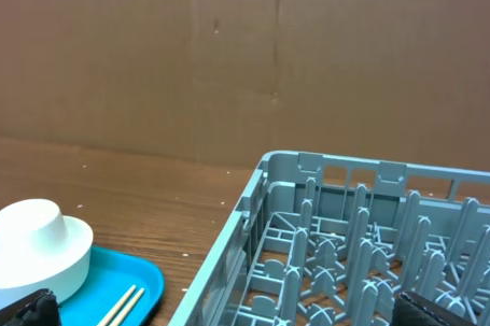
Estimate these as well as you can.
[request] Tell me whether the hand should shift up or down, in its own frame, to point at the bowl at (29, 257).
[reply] down
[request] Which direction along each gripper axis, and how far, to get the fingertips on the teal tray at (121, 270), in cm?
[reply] left by 11.6cm, down by 17.9cm and forward by 23.8cm
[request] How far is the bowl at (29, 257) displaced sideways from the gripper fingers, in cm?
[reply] left by 18.0cm
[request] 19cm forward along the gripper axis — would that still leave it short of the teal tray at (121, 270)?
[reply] yes
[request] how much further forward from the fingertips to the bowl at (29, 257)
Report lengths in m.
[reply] 0.188m
